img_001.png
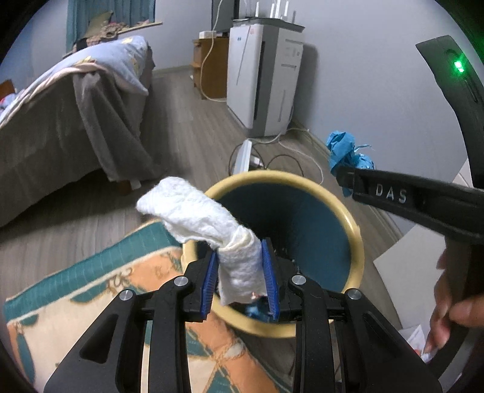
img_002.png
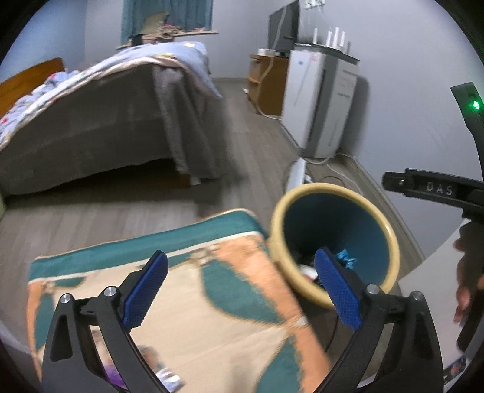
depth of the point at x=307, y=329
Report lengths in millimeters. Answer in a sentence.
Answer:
The z-distance from the camera to the point at x=307, y=329 is 192 mm.
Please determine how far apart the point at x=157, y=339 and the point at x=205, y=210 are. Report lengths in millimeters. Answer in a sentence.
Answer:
The distance separating the point at x=157, y=339 and the point at x=205, y=210 is roughly 495 mm.
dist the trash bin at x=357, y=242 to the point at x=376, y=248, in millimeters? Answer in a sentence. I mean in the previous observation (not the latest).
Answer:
The distance of the trash bin at x=357, y=242 from the point at x=376, y=248 is about 425 mm.
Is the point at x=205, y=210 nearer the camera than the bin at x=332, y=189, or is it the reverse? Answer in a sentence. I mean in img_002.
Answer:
For the point at x=205, y=210 versus the bin at x=332, y=189, closer to the camera is the bin at x=332, y=189.
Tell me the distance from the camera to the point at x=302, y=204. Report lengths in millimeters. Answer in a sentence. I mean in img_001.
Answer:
The distance from the camera to the point at x=302, y=204 is 331 mm.
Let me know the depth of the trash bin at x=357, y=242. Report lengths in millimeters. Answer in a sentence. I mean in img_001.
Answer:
The photo places the trash bin at x=357, y=242 at a depth of 235 mm.
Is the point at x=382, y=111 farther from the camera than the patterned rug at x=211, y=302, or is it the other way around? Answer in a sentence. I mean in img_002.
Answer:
Comparing the patterned rug at x=211, y=302 and the point at x=382, y=111, the more distant object is the point at x=382, y=111.
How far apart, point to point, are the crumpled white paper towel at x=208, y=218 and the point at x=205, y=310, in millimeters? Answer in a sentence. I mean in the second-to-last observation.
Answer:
The real-world distance between the crumpled white paper towel at x=208, y=218 and the point at x=205, y=310 is approximately 54 mm.
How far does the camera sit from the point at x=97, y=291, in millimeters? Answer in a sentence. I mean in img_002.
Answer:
The range from the camera to the point at x=97, y=291 is 200 mm.
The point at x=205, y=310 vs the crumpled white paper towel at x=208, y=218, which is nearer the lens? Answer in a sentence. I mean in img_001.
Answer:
In the comparison between the point at x=205, y=310 and the crumpled white paper towel at x=208, y=218, the closer to the camera is the point at x=205, y=310.
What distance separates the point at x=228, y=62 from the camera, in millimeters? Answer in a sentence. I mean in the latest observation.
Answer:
From the look of it, the point at x=228, y=62 is 2307 mm from the camera.
